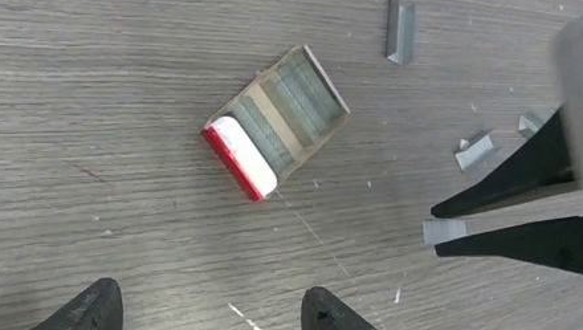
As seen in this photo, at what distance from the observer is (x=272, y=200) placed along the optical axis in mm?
255

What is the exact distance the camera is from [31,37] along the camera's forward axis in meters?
0.205

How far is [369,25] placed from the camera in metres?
0.319

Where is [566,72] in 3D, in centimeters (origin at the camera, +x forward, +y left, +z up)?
(13.1, -5.7, 1.9)

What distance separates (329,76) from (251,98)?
5.3 cm

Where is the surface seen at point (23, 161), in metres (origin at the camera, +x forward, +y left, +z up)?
(0.193, 0.095, 0.002)

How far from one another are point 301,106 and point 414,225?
89 mm

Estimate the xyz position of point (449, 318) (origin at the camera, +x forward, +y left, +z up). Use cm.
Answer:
(30.9, -8.3, -8.2)

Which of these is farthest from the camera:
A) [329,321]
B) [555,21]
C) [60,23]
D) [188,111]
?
[555,21]

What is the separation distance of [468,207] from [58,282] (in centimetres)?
16.8

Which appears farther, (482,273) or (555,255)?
(482,273)

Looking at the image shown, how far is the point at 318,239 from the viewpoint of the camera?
266 mm

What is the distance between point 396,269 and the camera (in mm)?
292

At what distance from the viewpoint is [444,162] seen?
33.2cm

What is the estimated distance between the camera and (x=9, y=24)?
0.661 ft

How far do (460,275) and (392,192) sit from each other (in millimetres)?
64

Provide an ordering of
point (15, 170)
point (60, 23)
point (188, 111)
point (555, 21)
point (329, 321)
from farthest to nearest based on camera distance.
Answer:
point (555, 21)
point (188, 111)
point (60, 23)
point (15, 170)
point (329, 321)

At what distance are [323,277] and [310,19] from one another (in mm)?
127

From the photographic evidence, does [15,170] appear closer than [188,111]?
Yes

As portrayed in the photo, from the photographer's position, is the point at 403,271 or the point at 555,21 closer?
the point at 403,271

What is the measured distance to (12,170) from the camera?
190 mm

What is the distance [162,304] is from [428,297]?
0.494ft

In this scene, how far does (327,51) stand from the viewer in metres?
0.296
